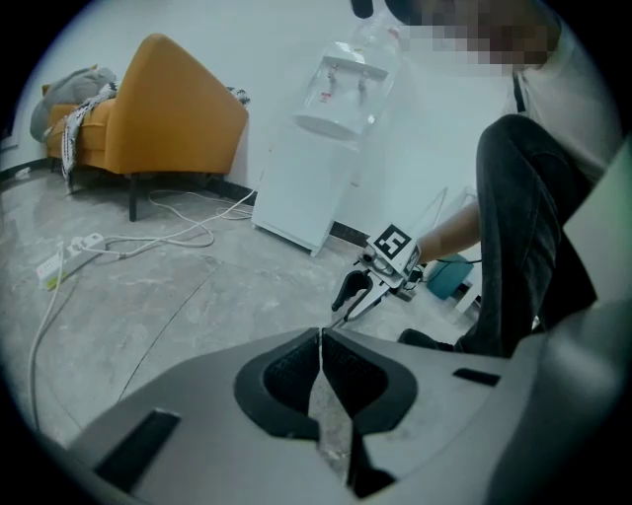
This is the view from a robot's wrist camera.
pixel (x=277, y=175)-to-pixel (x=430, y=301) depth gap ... 197 mm
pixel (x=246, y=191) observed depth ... 824 mm
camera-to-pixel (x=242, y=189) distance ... 817 mm
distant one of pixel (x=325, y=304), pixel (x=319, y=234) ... Pixel (x=319, y=234)
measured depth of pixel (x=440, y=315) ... 582 mm
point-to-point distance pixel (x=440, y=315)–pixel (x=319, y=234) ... 700 mm
